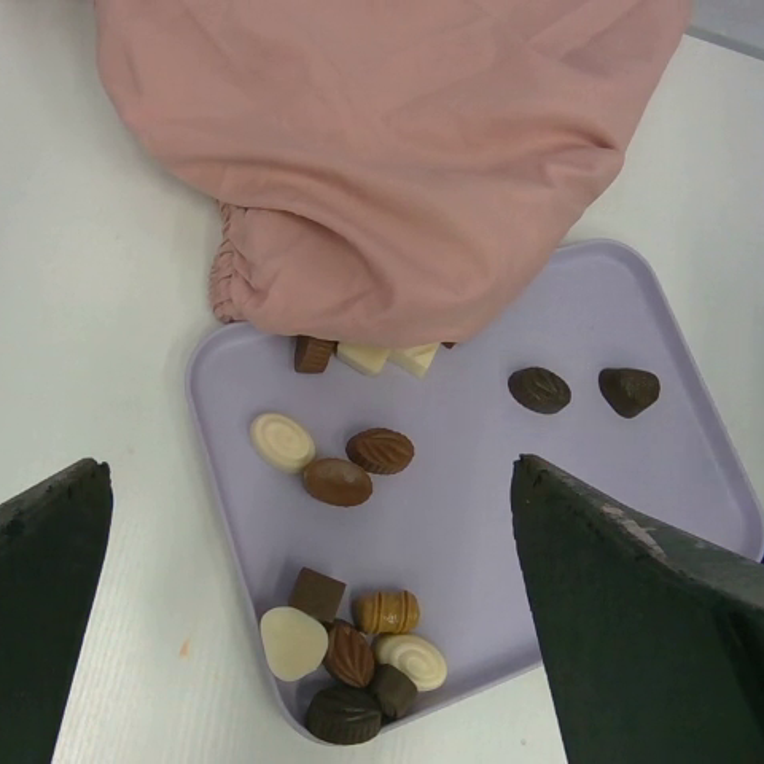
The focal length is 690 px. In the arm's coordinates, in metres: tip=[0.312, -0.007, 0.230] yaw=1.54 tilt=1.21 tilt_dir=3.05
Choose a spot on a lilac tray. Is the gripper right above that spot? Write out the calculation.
Lilac tray: pixel (422, 541)
Going straight down, the gripper lands at: (237, 552)
Offset right in the picture ≈ 0.099 m
Offset up in the picture ≈ 0.007 m
Picture right, in the arm's axes = (cos(yaw), sin(yaw)) = (cos(1.54), sin(1.54)) = (0.031, 1.000)
Picture up, in the arm's axes = (-sin(yaw), cos(yaw)) = (-1.000, 0.031)
Move = offset right × picture right + offset up × picture up = 0.099 × (0.031, 1.000) + 0.007 × (-1.000, 0.031) = (-0.004, 0.099) m
Target = tip + move = (0.312, -0.007) + (-0.004, 0.099) = (0.308, 0.092) m
Distance to move = √((-0.004)² + 0.099²) = 0.099 m
Lined up (within 0.02 m)? 0.099 ≥ 0.02, so no
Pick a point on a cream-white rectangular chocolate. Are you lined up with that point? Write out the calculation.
Cream-white rectangular chocolate: pixel (365, 357)
Going straight down, the gripper lands at: (237, 552)
Offset right in the picture ≈ 0.065 m
Offset up in the picture ≈ 0.104 m
Picture right, in the arm's axes = (cos(yaw), sin(yaw)) = (cos(1.54), sin(1.54)) = (0.031, 1.000)
Picture up, in the arm's axes = (-sin(yaw), cos(yaw)) = (-1.000, 0.031)
Move = offset right × picture right + offset up × picture up = 0.065 × (0.031, 1.000) + 0.104 × (-1.000, 0.031) = (-0.102, 0.068) m
Target = tip + move = (0.312, -0.007) + (-0.102, 0.068) = (0.210, 0.061) m
Distance to move = √((-0.102)² + 0.068²) = 0.123 m
Lined up (within 0.02 m)? 0.123 ≥ 0.02, so no
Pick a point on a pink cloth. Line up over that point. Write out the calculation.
Pink cloth: pixel (403, 131)
Going straight down, the gripper lands at: (237, 552)
Offset right in the picture ≈ 0.084 m
Offset up in the picture ≈ 0.234 m
Picture right, in the arm's axes = (cos(yaw), sin(yaw)) = (cos(1.54), sin(1.54)) = (0.031, 1.000)
Picture up, in the arm's axes = (-sin(yaw), cos(yaw)) = (-1.000, 0.031)
Move = offset right × picture right + offset up × picture up = 0.084 × (0.031, 1.000) + 0.234 × (-1.000, 0.031) = (-0.231, 0.091) m
Target = tip + move = (0.312, -0.007) + (-0.231, 0.091) = (0.081, 0.084) m
Distance to move = √((-0.231)² + 0.091²) = 0.248 m
Lined up already (within 0.02 m)? 0.248 ≥ 0.02, so no
